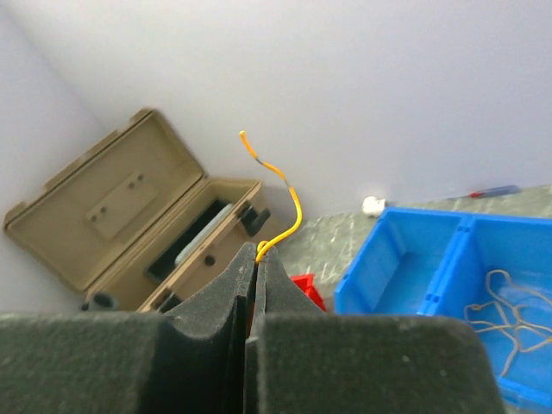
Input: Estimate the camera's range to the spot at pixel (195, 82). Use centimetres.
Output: 85.9
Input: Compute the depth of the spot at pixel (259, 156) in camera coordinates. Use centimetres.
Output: 92.1
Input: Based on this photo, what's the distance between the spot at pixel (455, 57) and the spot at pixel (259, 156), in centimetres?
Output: 47.1
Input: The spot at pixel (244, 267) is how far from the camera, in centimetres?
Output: 11.3
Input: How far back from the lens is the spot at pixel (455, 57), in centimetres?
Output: 62.9
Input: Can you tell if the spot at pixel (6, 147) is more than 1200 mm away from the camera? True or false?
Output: False
